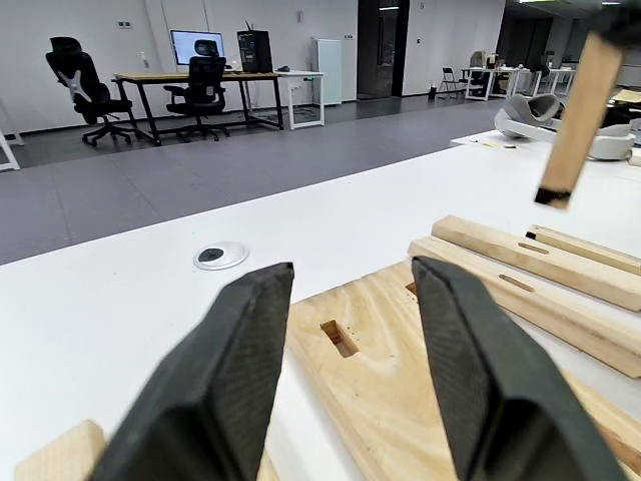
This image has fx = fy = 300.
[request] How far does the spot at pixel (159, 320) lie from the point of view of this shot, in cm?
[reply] around 26.6 centimeters
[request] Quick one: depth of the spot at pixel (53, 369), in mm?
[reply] around 222 millimeters
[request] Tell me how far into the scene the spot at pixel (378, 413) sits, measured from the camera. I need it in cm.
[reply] around 16.6 centimeters
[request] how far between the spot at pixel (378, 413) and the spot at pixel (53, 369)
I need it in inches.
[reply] around 9.4 inches
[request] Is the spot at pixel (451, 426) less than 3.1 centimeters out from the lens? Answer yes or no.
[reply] no
